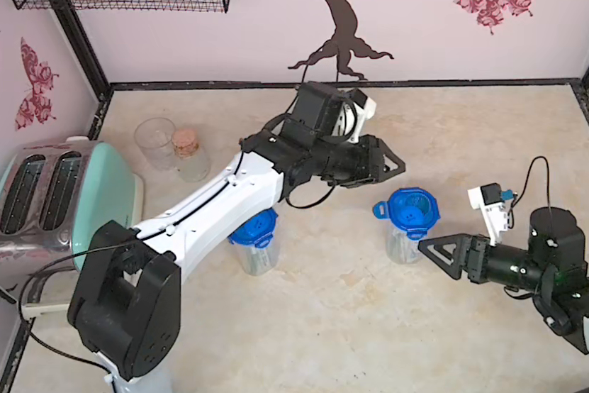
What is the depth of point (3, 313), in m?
0.88
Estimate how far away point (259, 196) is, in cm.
59.3
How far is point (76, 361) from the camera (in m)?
0.50
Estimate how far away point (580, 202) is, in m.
1.03
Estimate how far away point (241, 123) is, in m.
1.18
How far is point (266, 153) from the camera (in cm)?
62.1
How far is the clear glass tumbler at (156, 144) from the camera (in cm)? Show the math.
Endpoints: (156, 116), (156, 171)
True span ≈ 11.7 cm
Span in the image = 171 - 116 = 55 px
Focal length ≈ 510 px
Depth = focal length * true span / span in the image = 510 * 11.7 / 55 = 108.5 cm
